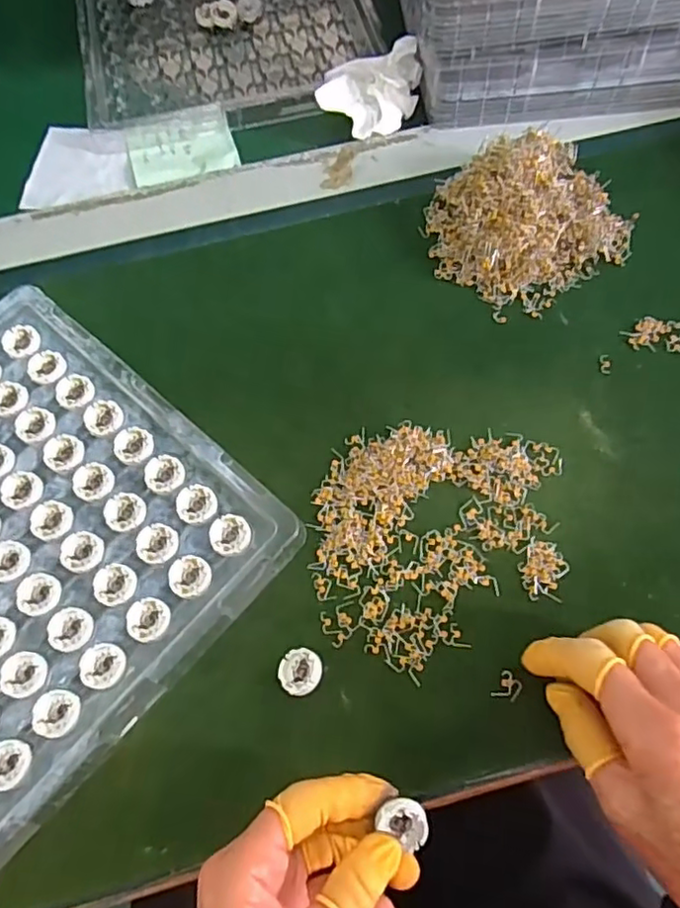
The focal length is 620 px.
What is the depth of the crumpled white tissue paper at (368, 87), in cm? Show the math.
Endpoints: (320, 108), (420, 63)
True span ≈ 8.5 cm
Apparent span = sqrt((420 - 320)^2 + (108 - 63)^2) = 110 px
Depth = focal length * true span / apparent span = 620 * 8.5 / 110 = 47.9 cm
